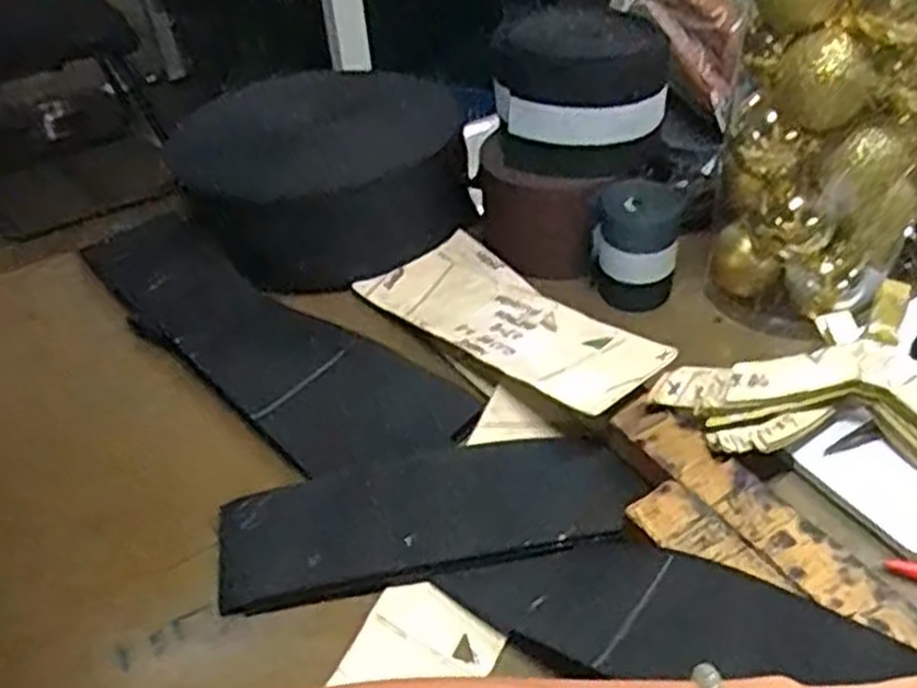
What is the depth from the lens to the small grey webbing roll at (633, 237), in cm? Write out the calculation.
Edge pixels: (644, 178), (626, 311)
Real size parallel to the image plane ≈ 10.1 cm
Size in the image = √((644 - 626)² + (311 - 178)²) = 134 px
Focal length ≈ 860 px
Depth = focal length × real size / size in the image = 860 × 10.1 / 134 = 64.8 cm
